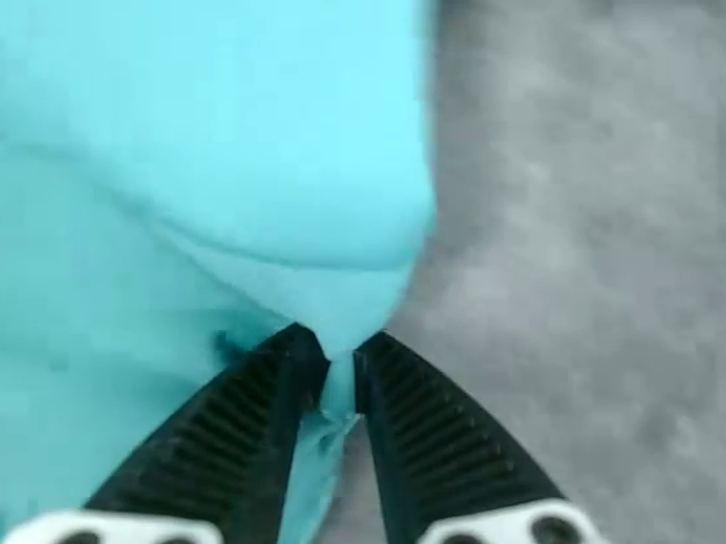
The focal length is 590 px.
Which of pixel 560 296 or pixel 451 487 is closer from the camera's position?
pixel 451 487

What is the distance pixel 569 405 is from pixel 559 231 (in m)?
0.04

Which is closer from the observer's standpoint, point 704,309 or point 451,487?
point 451,487

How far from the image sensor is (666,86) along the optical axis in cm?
10.6

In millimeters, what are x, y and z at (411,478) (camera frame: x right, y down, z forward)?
(7, 31, 90)

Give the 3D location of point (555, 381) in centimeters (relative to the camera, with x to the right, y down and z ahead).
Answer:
(4.3, 2.4, 13.2)

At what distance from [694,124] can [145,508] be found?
0.11 m

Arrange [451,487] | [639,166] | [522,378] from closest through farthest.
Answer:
1. [451,487]
2. [639,166]
3. [522,378]

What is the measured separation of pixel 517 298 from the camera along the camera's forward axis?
125 mm

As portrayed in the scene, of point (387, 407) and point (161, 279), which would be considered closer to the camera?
point (387, 407)

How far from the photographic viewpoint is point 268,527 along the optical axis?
0.310 feet

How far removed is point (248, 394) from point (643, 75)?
0.09 m

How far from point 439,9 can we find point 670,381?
0.09 m

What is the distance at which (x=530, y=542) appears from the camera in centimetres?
7.6

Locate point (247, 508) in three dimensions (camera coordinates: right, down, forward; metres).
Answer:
(-0.016, 0.033, 0.085)

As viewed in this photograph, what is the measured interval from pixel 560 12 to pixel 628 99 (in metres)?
0.02

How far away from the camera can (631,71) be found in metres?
0.10

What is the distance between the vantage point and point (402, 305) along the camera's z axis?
12.6 cm

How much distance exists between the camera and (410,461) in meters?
0.09

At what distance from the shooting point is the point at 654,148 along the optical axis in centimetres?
11.0

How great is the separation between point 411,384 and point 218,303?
4.6cm

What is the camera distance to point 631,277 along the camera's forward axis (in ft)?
0.40

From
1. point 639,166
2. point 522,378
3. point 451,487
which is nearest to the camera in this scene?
point 451,487
